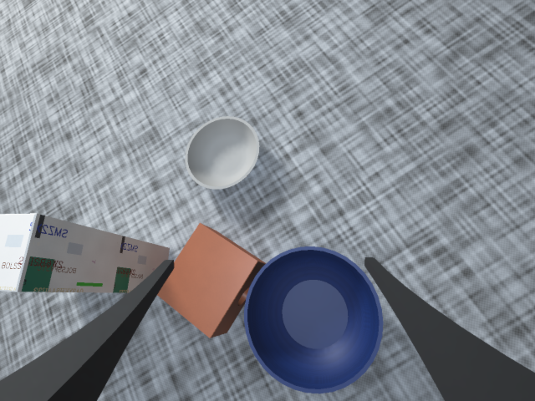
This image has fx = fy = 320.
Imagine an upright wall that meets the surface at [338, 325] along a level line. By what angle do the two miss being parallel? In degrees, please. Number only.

90

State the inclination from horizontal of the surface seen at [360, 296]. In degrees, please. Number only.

53

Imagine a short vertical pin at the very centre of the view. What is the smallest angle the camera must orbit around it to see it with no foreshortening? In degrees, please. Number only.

68

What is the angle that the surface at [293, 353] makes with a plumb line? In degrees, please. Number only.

47

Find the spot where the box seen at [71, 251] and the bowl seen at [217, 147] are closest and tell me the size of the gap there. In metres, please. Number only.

0.075

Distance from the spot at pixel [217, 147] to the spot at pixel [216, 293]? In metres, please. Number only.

0.166

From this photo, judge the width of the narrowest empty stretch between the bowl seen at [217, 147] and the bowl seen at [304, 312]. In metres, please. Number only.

0.089

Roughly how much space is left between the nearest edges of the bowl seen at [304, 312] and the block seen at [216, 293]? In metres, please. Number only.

0.004

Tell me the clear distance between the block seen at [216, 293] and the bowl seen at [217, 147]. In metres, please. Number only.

0.039

